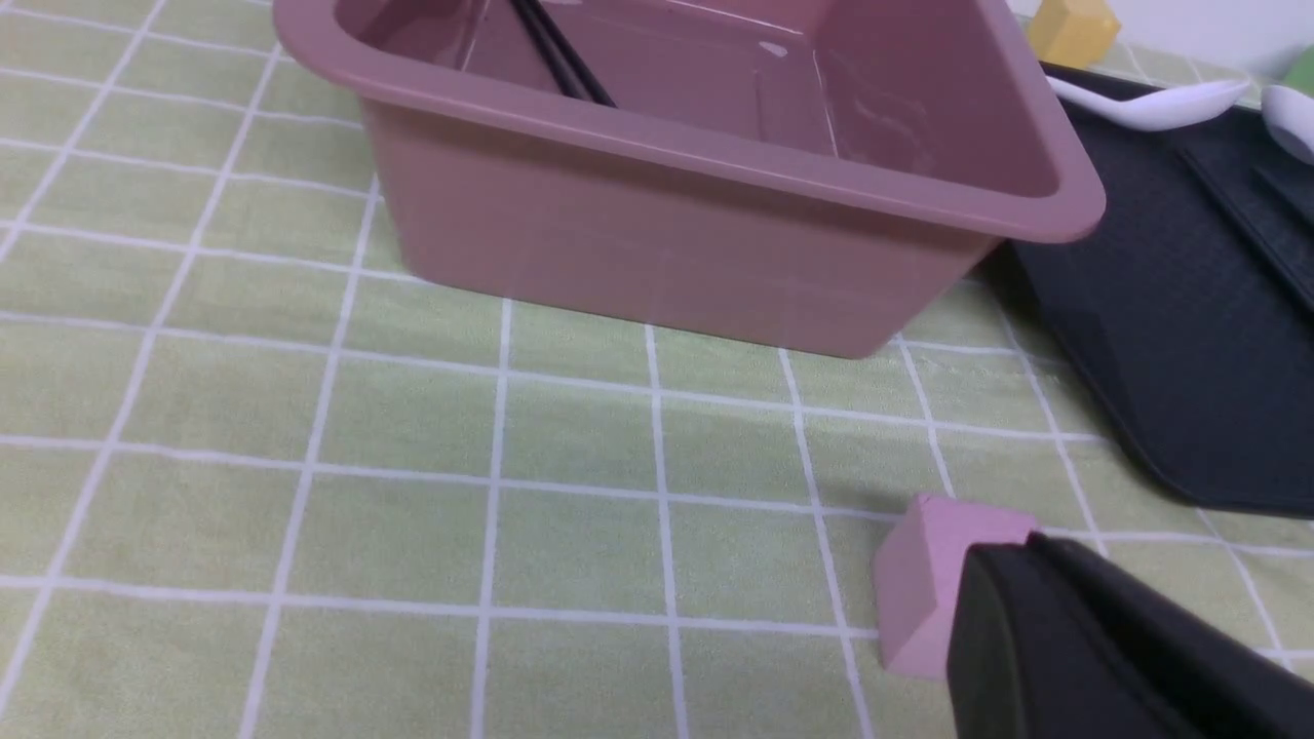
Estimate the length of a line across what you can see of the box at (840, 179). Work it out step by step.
True size: about 20.1 cm
Edge pixels: (380, 179), (1098, 179)
Size in pixels = 1098 - 380 = 718 px
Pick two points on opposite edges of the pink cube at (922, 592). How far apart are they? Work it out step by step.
True size: about 4.8 cm
Edge pixels: (882, 659), (978, 503)
Size in pixels = sqrt((978 - 882)^2 + (659 - 503)^2) = 183 px
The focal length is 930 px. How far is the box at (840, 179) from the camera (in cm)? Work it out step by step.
Depth = focal length * true size / size in pixels = 930 * 20.1 / 718 = 26.0 cm
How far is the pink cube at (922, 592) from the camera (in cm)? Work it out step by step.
Depth = focal length * true size / size in pixels = 930 * 4.8 / 183 = 24.4 cm
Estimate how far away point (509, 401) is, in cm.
27.3
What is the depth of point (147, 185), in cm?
29.8
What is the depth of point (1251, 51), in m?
0.62
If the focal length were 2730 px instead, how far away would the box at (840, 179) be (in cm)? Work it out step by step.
Depth = focal length * true size / size in pixels = 2730 * 20.1 / 718 = 76.4 cm
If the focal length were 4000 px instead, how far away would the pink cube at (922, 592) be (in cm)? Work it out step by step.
Depth = focal length * true size / size in pixels = 4000 * 4.8 / 183 = 104.9 cm
